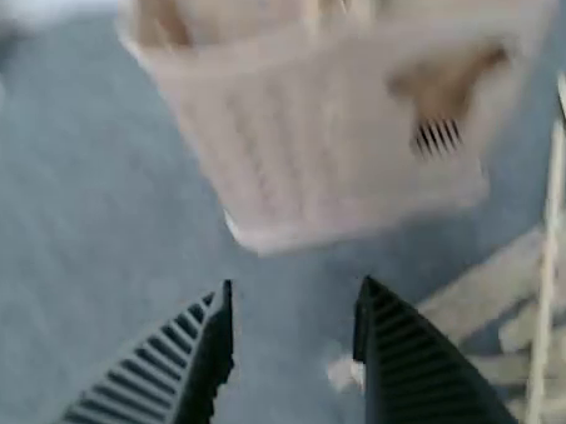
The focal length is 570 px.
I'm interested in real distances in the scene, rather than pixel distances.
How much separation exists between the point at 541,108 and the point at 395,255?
95mm

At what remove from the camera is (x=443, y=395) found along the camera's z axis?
90mm

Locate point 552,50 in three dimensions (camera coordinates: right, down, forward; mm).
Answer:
(127, -76, 270)

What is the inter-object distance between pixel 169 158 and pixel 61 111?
0.07m

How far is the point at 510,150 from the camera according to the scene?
0.867 ft

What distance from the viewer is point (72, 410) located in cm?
8.6

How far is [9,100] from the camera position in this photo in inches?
12.89

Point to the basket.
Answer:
[341, 111]

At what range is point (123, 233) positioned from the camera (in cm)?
28.9

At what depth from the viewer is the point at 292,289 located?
26.5cm

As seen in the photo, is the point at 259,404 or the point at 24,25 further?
the point at 24,25

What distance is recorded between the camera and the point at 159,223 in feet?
0.94

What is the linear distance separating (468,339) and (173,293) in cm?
13.6

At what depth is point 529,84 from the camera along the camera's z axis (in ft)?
0.88

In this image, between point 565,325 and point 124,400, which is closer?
point 124,400

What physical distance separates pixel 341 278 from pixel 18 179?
7.32 inches

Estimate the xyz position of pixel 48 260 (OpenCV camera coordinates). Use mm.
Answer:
(-122, 25, 293)

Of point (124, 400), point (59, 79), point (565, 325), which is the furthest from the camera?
point (59, 79)
